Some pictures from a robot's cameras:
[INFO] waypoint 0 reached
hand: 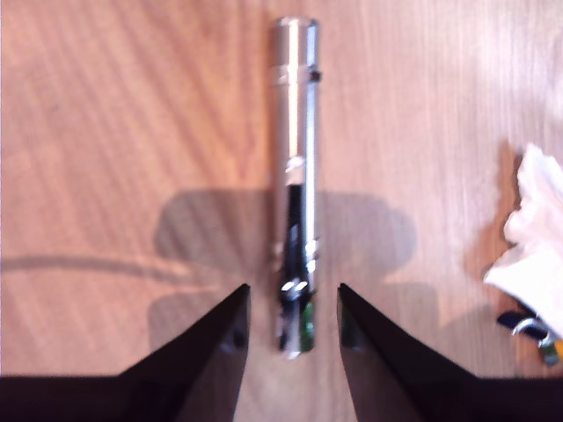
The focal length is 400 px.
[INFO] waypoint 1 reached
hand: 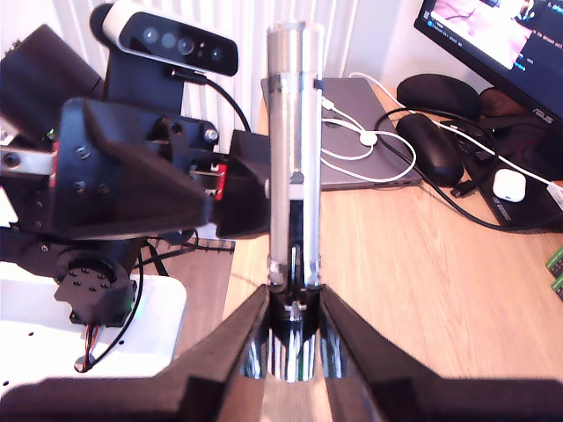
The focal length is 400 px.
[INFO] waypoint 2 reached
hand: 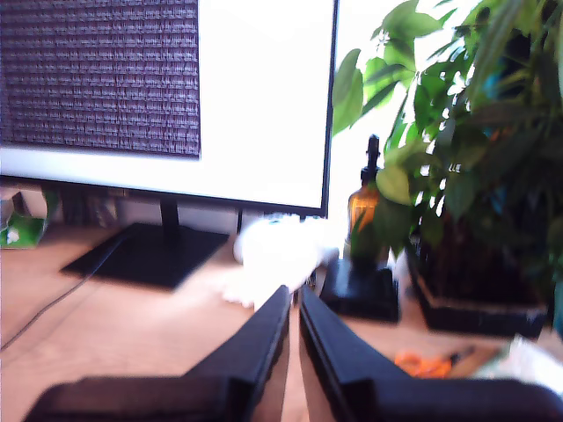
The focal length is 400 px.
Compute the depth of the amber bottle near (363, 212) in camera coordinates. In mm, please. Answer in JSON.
{"estimate_mm": 529}
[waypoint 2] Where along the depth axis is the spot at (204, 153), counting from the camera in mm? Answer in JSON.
{"estimate_mm": 481}
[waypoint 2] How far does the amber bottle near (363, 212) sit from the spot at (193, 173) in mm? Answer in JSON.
{"estimate_mm": 224}
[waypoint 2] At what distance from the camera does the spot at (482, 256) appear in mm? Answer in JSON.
{"estimate_mm": 463}
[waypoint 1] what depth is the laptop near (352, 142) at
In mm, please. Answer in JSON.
{"estimate_mm": 706}
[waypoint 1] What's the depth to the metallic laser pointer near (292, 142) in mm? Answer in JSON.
{"estimate_mm": 116}
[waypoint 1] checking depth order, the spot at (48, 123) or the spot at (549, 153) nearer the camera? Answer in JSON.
{"estimate": "spot at (48, 123)"}
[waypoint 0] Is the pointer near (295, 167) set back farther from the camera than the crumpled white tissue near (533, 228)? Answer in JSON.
{"estimate": false}
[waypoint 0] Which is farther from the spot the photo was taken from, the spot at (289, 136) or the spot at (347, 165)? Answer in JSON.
{"estimate": "spot at (347, 165)"}
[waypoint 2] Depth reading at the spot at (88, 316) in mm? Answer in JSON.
{"estimate_mm": 473}
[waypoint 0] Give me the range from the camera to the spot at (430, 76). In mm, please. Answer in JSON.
{"estimate_mm": 164}
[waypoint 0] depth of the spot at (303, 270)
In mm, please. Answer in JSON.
{"estimate_mm": 143}
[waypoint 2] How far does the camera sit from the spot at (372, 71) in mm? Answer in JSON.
{"estimate_mm": 461}
